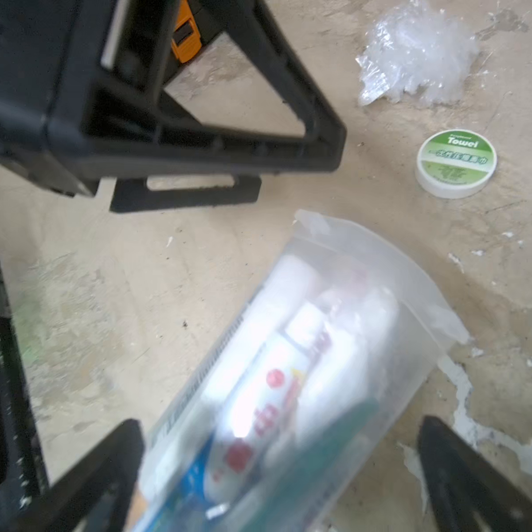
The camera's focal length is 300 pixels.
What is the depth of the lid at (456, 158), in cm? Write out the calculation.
Physical span ≈ 4.7 cm
Opposite edges: (456, 129), (456, 198)
Span in pixels = 198 - 129 = 69 px
Depth = focal length × physical span / span in pixels = 300 × 4.7 / 69 = 20.4 cm
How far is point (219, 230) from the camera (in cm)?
23.3
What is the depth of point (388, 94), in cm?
23.1
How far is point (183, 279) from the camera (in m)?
0.224
